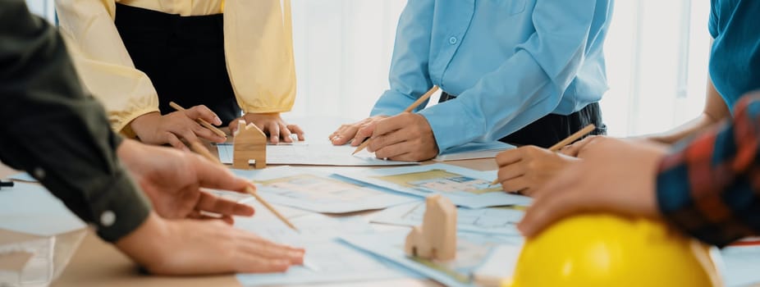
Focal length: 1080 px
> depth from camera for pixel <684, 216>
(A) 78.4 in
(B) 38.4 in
B
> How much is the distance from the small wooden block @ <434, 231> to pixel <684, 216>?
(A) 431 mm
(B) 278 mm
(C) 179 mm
B
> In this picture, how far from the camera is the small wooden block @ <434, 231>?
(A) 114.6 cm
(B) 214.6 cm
A
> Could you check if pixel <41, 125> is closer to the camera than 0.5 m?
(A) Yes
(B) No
B
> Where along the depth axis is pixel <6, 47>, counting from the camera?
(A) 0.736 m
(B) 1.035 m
B
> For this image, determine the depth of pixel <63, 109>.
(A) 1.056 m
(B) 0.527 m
A
